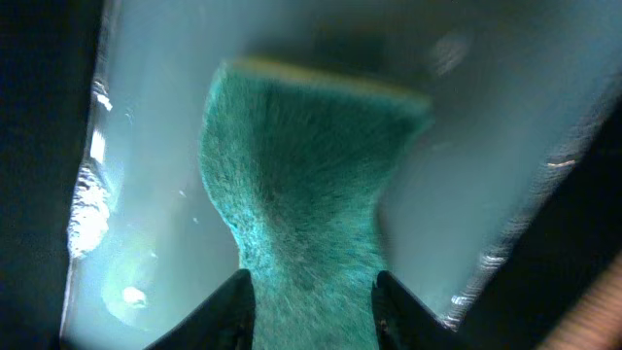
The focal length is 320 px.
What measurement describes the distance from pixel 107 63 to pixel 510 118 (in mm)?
152

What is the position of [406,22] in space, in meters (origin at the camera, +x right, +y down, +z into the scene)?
(0.032, -0.052, 0.107)

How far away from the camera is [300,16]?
0.358 ft

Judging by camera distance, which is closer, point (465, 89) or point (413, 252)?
point (465, 89)

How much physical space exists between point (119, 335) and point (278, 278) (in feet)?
0.371

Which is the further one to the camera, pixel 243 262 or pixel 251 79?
pixel 243 262

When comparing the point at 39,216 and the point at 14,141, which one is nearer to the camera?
the point at 14,141

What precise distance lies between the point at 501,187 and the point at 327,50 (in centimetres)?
8.5

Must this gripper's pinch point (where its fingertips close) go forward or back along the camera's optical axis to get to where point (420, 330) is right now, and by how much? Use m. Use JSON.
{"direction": "back", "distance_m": 0.035}

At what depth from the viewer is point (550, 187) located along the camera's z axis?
0.119 meters

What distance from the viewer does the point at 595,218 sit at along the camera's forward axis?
0.101 metres

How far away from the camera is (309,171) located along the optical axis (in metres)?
0.101

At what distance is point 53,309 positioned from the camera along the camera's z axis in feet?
0.504

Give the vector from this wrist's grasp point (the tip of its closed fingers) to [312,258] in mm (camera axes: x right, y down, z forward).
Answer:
(1, -5, 16)

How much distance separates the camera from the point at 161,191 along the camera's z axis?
135 mm

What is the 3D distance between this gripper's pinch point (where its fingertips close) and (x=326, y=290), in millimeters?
21

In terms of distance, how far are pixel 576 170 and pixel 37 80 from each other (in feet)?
0.608

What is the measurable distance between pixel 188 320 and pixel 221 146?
0.057m

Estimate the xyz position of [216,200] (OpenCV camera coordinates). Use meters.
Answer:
(-0.035, 0.009, 0.113)

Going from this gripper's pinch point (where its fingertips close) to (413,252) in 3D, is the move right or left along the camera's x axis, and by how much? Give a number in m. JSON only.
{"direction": "right", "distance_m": 0.044}

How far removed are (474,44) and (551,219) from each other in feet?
0.228

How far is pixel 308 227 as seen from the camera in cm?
10.8

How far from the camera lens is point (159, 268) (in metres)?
0.149

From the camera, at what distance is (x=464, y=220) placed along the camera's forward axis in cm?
12.9

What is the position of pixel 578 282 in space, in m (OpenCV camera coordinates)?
(0.084, 0.034, 0.099)
